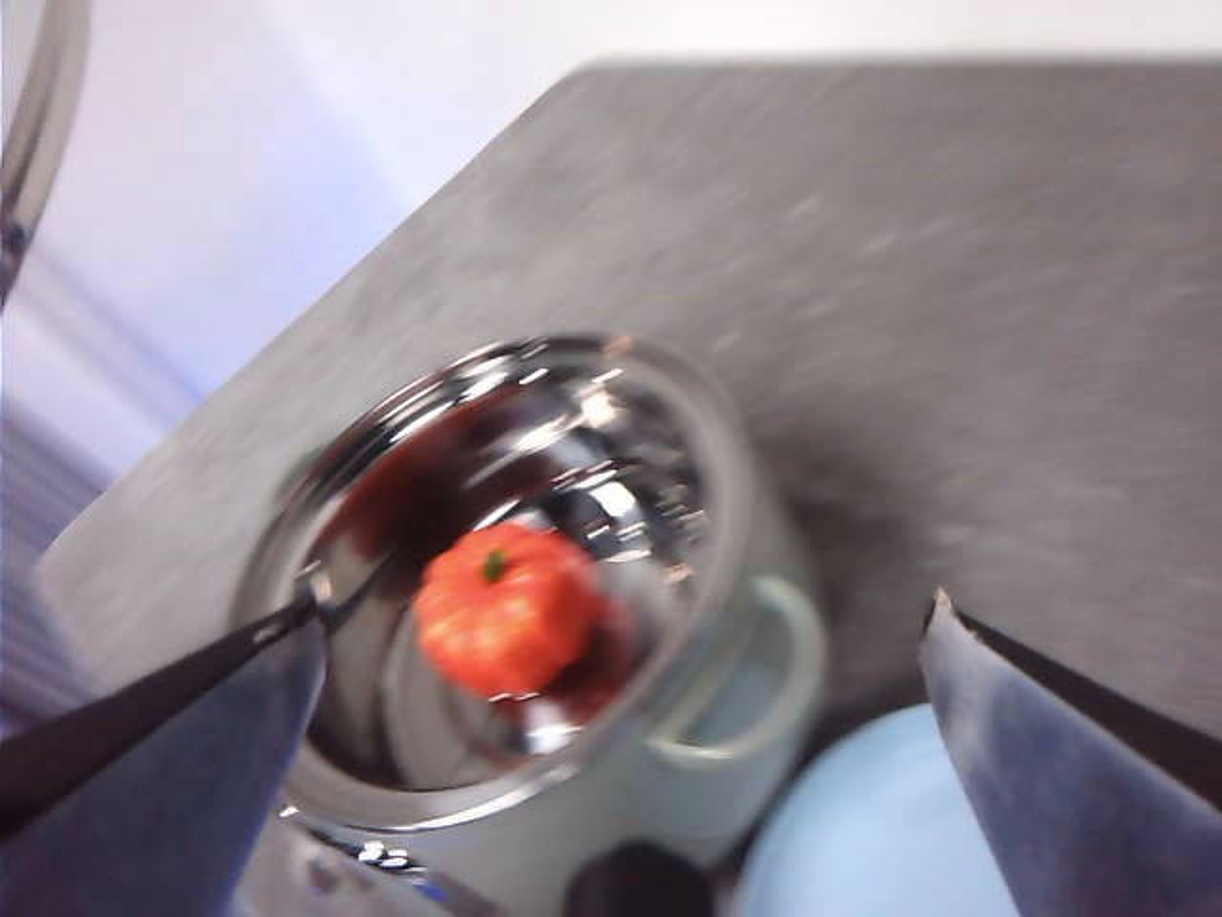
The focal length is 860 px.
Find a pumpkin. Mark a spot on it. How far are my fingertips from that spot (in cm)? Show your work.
Where the fingertips would meet: at (625, 621), depth ≈ 13.4 cm
Pumpkin: at (506, 608), depth ≈ 36.0 cm
Ahead = object depth − fingertip depth = 36.0 − 13.4 = 22.6 cm
Right of the fingertips ≈ -5.0 cm
Down from the fingertips ≈ 3.8 cm
Total distance = √(ahead² + right² + down²) = √(22.6² + (-5.0)² + 3.8²) = 23.5 cm
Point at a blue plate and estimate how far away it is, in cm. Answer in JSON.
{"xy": [881, 822], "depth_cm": 5.6}
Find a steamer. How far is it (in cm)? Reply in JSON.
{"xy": [573, 365], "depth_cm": 41.4}
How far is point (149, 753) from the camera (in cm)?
7.3
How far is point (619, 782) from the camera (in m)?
0.289
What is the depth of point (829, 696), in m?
0.395
